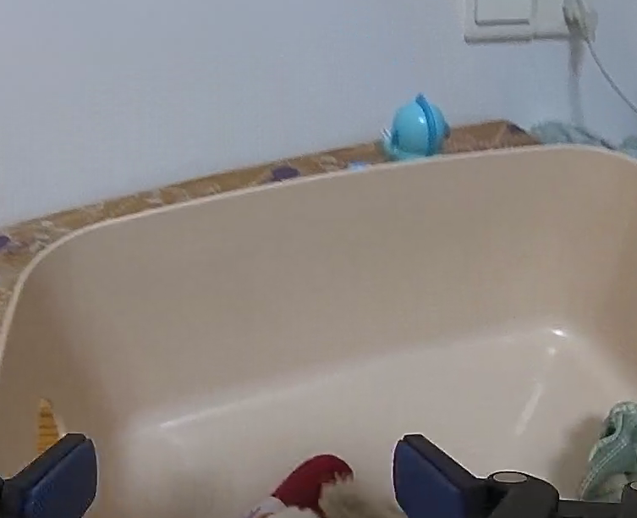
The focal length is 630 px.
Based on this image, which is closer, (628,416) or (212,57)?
(628,416)

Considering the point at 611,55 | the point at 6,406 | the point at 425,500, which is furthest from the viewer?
the point at 611,55

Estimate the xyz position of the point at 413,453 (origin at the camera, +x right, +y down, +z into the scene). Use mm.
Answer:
(21, 42, 132)

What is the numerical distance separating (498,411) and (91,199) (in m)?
0.375

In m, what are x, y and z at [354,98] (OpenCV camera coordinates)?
(0.035, -0.147, 0.566)

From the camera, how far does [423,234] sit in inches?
12.05

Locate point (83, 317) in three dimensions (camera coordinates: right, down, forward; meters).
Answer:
(-0.101, 0.025, 0.258)

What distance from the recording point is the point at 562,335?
13.73 inches

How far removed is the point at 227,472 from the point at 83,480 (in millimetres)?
171

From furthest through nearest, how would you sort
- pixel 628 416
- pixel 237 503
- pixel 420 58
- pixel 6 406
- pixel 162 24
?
pixel 420 58
pixel 162 24
pixel 237 503
pixel 628 416
pixel 6 406

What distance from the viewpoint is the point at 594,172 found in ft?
0.998

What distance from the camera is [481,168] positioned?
0.974 feet

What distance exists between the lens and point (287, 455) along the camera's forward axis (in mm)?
294

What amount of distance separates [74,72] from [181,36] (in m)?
0.090

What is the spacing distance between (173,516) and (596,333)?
0.249 meters

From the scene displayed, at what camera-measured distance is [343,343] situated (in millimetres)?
325

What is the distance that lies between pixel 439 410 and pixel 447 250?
0.082m

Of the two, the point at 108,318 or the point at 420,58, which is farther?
the point at 420,58

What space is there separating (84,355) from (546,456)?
0.741 feet

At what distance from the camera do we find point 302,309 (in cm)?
30.6

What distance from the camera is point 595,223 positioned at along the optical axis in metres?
0.316

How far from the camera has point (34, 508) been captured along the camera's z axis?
10.0cm

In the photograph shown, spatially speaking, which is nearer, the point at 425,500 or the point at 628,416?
the point at 425,500
